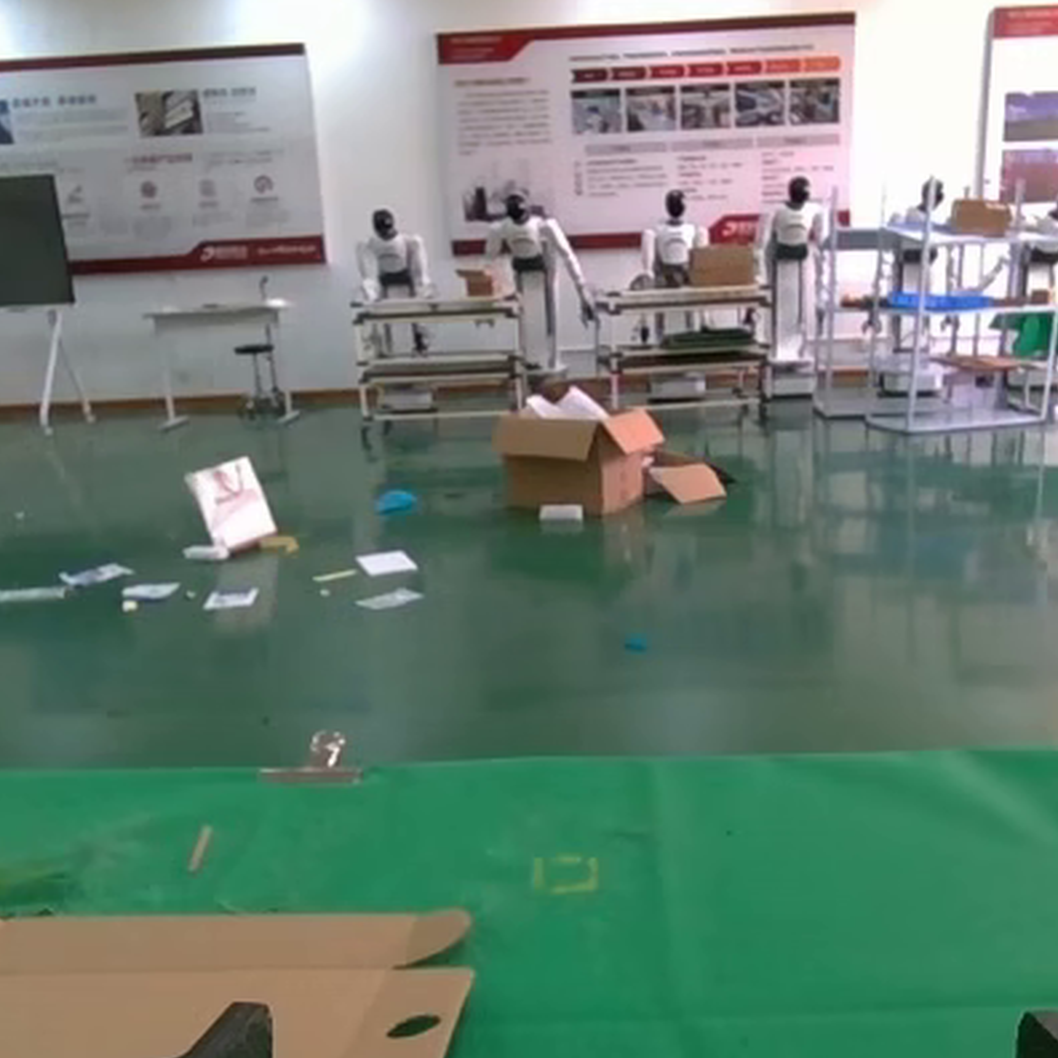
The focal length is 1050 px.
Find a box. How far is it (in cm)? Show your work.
Position in the image: (562, 460)
Edges: (504, 464), (642, 461)
Apparent span = sqrt((642 - 504)^2 + (464 - 461)^2) = 138 px
Physical span: about 57.5 cm
Distance = focal length * physical span / apparent span = 1050 * 57.5 / 138 = 437.5 cm
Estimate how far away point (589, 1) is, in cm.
645.0
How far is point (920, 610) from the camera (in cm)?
348.5
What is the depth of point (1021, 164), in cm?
635.1
